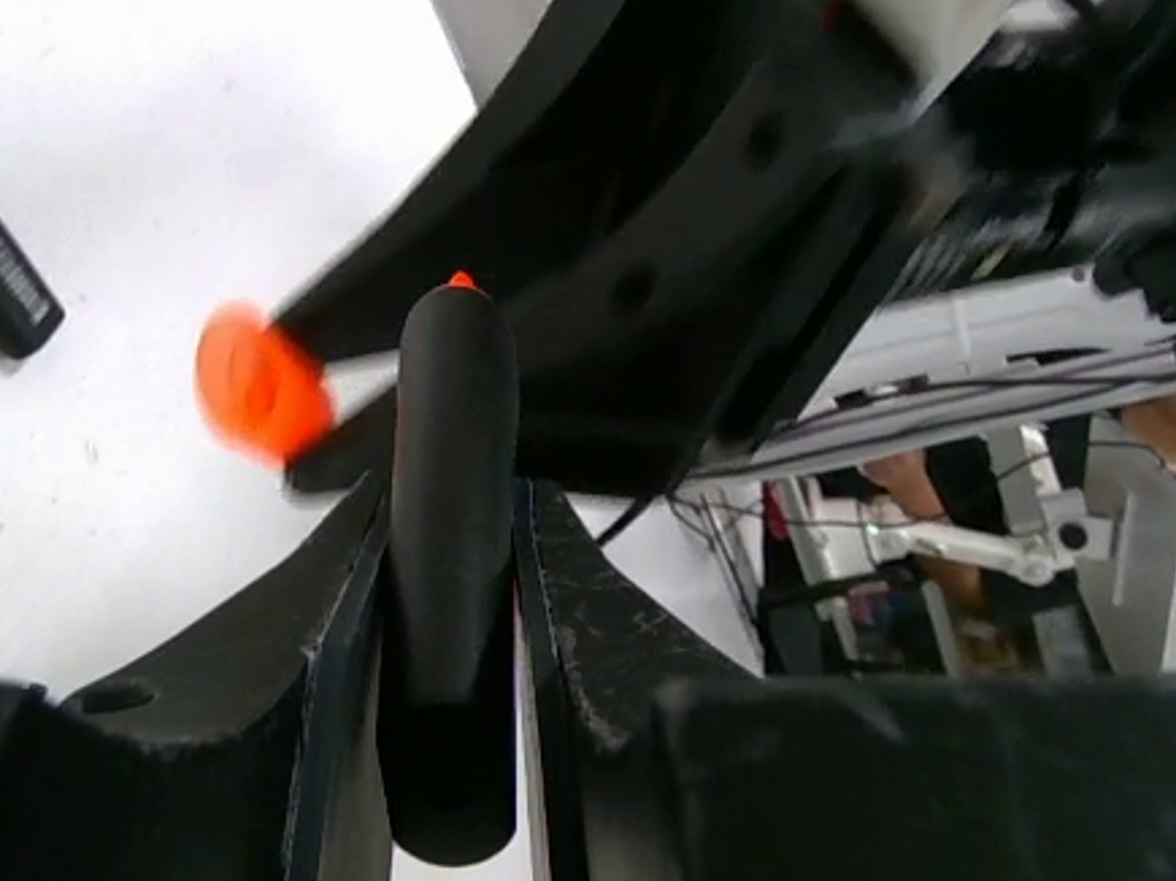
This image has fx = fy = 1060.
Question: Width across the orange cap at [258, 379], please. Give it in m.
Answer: 0.029 metres

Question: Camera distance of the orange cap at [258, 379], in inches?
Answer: 7.8 inches

